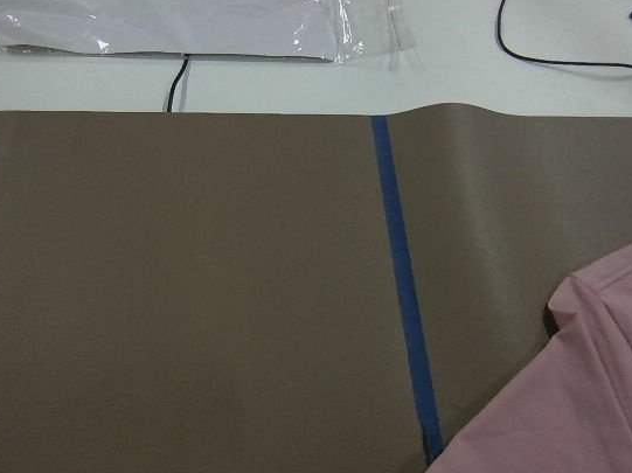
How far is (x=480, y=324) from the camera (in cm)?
29.1

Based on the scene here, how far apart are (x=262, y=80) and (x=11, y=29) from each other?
0.25 meters

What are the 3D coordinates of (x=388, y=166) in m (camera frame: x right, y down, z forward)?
(0.045, -0.044, 0.342)

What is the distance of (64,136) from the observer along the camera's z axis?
33.5 cm

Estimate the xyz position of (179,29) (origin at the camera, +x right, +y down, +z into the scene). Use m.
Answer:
(-0.136, -0.205, 0.538)

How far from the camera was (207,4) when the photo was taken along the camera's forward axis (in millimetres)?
560

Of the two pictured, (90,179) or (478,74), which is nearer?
(90,179)

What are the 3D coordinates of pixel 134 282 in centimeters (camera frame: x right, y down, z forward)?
(-9.7, 2.4, 28.8)

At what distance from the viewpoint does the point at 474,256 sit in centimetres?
31.2

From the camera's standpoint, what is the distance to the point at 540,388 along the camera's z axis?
0.27 m

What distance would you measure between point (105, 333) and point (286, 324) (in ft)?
0.30

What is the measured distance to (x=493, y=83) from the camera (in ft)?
1.78

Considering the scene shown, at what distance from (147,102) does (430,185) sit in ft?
0.93

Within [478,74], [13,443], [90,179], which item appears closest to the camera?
[13,443]

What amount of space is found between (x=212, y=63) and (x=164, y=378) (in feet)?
1.15

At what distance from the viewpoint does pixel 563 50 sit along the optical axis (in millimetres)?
579

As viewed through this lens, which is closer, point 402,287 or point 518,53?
point 402,287

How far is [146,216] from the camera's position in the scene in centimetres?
31.0

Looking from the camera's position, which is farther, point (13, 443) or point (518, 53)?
point (518, 53)

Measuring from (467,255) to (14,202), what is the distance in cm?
26.1

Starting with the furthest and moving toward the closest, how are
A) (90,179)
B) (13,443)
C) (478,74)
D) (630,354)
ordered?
(478,74), (90,179), (630,354), (13,443)

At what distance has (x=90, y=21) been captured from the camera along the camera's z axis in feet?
1.75

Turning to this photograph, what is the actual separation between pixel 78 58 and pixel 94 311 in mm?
329
